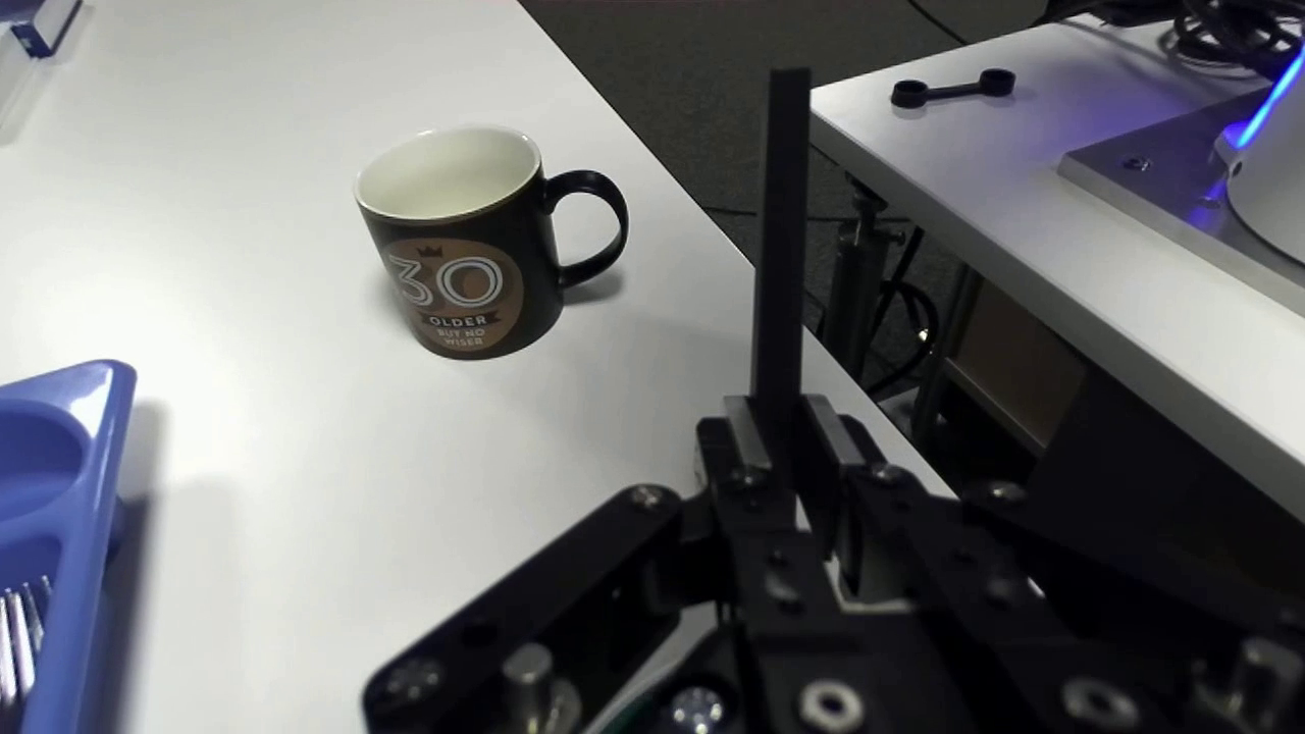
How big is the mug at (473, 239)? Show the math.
Physical size ≈ 11.5 cm
Edge pixels: (391, 275), (610, 180)
Apparent size = sqrt((610 - 391)^2 + (275 - 180)^2) = 239 px
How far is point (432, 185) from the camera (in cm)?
37.1
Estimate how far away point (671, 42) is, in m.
2.473
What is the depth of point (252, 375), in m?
0.372
